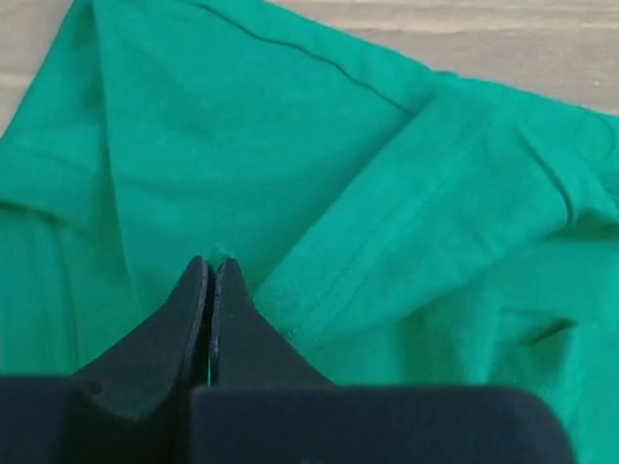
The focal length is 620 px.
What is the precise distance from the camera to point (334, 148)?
9.32 inches

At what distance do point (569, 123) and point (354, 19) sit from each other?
0.098m

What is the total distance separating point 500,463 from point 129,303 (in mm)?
189

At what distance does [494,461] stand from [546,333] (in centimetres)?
23.5

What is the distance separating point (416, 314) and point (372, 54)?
0.103 meters

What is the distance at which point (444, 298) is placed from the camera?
9.45 inches

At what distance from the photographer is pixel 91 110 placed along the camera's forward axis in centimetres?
21.5

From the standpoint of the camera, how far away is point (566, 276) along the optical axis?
257mm

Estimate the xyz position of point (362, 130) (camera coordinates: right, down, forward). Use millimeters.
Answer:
(20, -40, 241)

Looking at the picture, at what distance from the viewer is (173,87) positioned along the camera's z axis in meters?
0.222

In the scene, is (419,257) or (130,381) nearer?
(130,381)

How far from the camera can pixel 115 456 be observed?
0.047 m

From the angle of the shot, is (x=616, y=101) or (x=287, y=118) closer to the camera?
(x=287, y=118)

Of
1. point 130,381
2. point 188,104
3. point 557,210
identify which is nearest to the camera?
point 130,381

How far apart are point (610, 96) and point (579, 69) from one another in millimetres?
18

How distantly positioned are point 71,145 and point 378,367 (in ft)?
0.453

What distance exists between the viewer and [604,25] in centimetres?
28.6

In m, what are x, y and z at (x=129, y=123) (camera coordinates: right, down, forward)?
(-0.066, -0.040, 0.215)

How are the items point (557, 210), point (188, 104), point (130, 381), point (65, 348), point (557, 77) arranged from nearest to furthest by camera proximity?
1. point (130, 381)
2. point (65, 348)
3. point (188, 104)
4. point (557, 210)
5. point (557, 77)

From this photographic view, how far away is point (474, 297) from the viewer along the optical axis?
243 mm

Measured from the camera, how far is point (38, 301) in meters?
0.201

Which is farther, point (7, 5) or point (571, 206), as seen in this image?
point (571, 206)

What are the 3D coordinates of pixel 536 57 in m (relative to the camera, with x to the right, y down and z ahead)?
(0.098, -0.076, 0.274)
